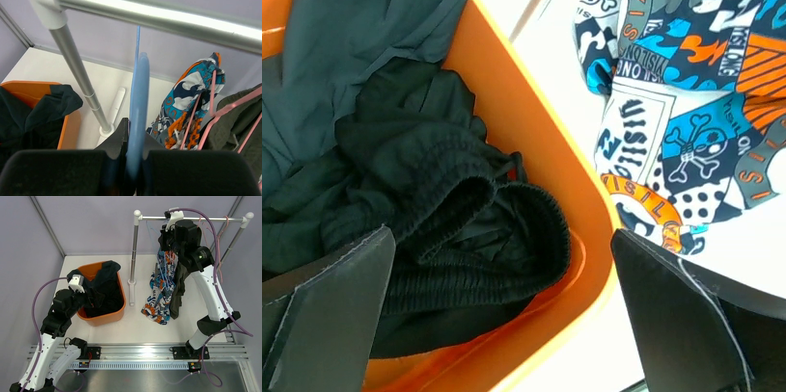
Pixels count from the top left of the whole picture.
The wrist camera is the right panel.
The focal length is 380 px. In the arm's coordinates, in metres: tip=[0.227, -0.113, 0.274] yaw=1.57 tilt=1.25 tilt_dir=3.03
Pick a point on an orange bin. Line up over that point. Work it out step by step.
Orange bin: at (586, 271)
Where the gripper would land: (444, 279)
Offset right in the image ≈ 0.110 m
Offset up in the image ≈ 0.011 m
Image right, in the arm's axes = (cos(yaw), sin(yaw)) = (cos(1.57), sin(1.57)) = (0.001, 1.000)
Image up, in the arm's axes = (-sin(yaw), cos(yaw)) = (-1.000, 0.001)
Move = offset right · image right + offset up · image up = 0.110 · (0.001, 1.000) + 0.011 · (-1.000, 0.001) = (-0.011, 0.110) m
Goal = tip + move = (0.227, -0.113) + (-0.011, 0.110) = (0.216, -0.003) m
Distance to move = √((-0.011)² + 0.110²) = 0.111 m
Lined up already (within 0.02 m)? 0.111 ≥ 0.02, so no
